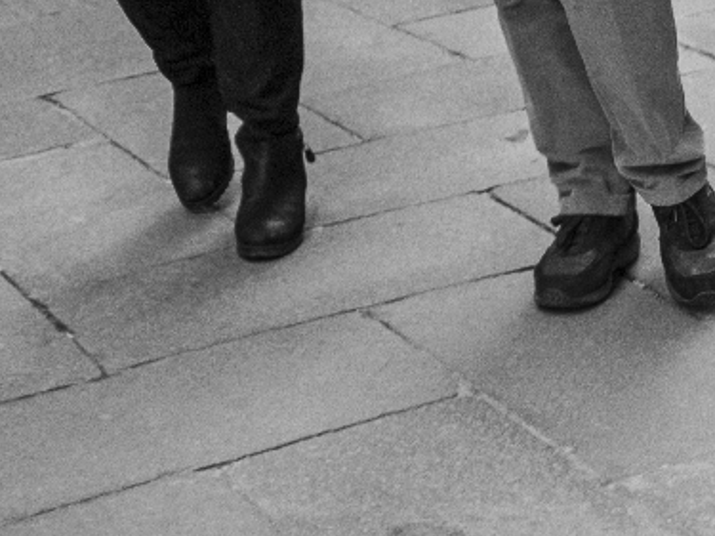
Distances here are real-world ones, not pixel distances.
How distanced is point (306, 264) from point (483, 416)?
2.30 ft

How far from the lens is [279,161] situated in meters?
3.84

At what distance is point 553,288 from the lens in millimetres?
3464

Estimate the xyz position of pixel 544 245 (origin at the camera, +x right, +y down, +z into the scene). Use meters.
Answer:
(0.34, -0.04, 3.74)

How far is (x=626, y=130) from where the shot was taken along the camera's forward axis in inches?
130

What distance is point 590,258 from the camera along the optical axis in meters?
3.46

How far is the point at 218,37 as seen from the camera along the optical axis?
149 inches

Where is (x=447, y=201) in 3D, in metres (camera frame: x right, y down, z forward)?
(0.17, -0.13, 3.97)

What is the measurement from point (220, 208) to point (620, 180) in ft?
2.98

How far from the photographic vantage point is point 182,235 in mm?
3953

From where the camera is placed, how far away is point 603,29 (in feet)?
10.5

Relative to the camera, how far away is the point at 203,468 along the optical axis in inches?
123

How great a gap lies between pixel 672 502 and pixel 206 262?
1223 mm

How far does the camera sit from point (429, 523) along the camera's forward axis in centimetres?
291

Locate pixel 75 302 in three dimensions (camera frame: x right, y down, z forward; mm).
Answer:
(-493, 59, 3708)

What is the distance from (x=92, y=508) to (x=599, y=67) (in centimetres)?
102
